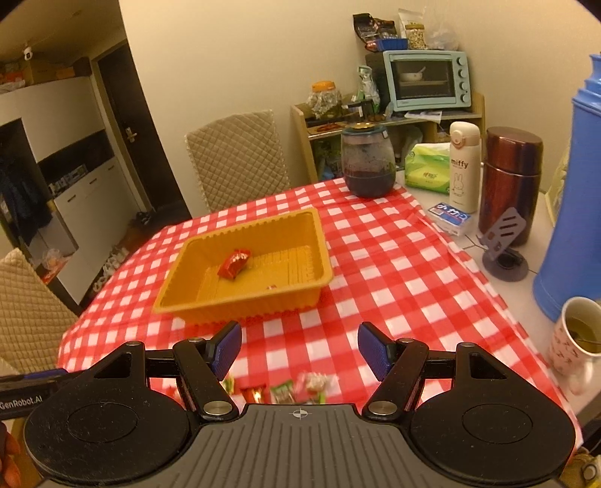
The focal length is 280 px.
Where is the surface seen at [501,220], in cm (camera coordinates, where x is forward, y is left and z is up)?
(35.7, -31.8, 6.2)

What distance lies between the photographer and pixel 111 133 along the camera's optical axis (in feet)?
7.873

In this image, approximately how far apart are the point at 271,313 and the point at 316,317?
6.8 centimetres

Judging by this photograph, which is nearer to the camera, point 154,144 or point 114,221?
point 114,221

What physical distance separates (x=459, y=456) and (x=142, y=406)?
69 millimetres

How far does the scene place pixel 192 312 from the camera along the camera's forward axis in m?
0.390

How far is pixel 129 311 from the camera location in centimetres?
49.4

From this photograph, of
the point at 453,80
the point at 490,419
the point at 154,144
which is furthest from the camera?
the point at 154,144

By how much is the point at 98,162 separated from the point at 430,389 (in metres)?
3.337

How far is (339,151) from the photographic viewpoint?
56.56 inches

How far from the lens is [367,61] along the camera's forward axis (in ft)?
3.691

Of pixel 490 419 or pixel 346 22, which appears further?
pixel 346 22

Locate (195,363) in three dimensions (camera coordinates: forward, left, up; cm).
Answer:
(7.8, 3.2, -3.2)

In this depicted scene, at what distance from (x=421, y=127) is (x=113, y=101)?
10.496 ft

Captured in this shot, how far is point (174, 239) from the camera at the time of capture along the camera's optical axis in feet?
2.295

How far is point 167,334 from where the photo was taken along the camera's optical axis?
0.424 meters

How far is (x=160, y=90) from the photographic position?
1154 millimetres

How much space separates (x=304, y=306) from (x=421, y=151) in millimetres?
472

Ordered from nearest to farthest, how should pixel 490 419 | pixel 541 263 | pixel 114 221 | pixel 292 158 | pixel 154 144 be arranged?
pixel 490 419 → pixel 541 263 → pixel 292 158 → pixel 114 221 → pixel 154 144

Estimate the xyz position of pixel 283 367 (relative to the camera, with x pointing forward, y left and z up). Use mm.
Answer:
(339, 20, -137)

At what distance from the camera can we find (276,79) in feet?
3.961

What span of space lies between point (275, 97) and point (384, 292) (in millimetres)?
1251
